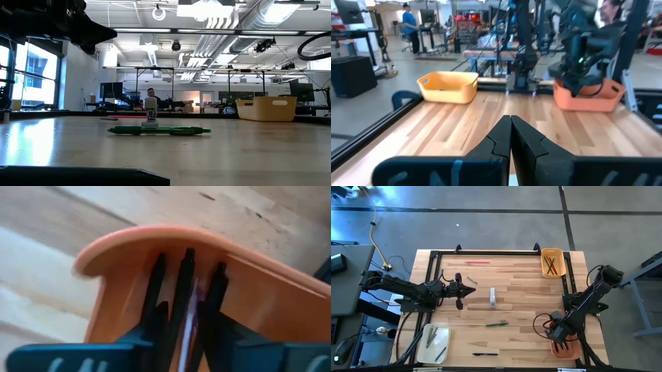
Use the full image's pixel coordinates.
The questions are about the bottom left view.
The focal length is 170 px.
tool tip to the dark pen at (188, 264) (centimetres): 3.3
